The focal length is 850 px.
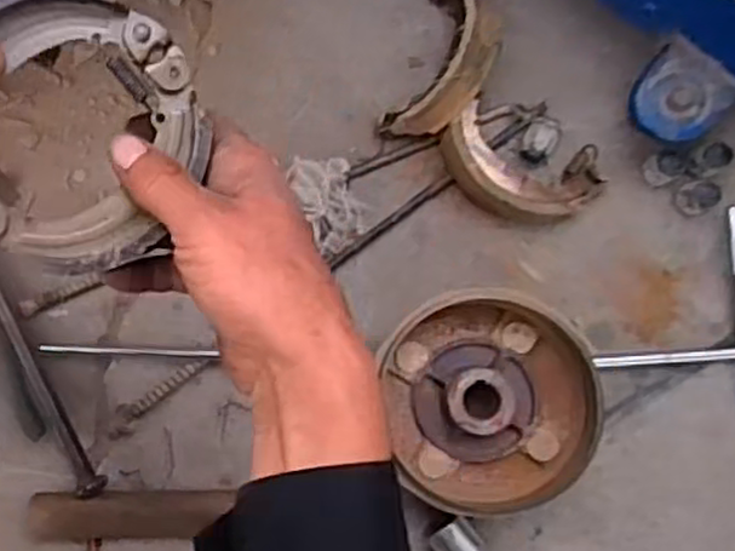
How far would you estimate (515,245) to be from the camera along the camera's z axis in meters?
0.624

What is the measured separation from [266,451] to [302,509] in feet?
0.101

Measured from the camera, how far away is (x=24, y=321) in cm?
57.2

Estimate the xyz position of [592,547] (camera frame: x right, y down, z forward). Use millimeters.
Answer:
(143, 183, 617)

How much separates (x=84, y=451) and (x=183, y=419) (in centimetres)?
7.3

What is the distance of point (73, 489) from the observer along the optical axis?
1.851 feet

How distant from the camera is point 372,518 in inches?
12.69

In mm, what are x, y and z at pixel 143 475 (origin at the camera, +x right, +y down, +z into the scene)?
(-157, 140, 574)

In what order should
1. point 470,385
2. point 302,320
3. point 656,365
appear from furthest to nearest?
point 656,365 > point 470,385 > point 302,320

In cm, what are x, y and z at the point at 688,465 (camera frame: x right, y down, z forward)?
(20.4, 12.6, 62.6)

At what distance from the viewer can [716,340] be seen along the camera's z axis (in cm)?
63.4

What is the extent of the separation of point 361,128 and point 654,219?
0.209 m

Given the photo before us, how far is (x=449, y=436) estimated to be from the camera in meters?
0.579

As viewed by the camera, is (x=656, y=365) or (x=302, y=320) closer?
(x=302, y=320)

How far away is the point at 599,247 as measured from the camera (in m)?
0.633

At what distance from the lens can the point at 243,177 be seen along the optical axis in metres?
0.339

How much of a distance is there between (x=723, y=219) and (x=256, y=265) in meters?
0.421

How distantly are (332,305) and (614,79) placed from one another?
15.28 inches

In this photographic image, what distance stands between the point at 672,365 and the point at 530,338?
0.344ft

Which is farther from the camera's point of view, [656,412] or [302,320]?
[656,412]

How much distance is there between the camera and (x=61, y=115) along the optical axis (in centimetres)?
61.5

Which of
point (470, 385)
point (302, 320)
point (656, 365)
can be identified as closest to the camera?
point (302, 320)

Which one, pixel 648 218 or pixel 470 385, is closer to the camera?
pixel 470 385
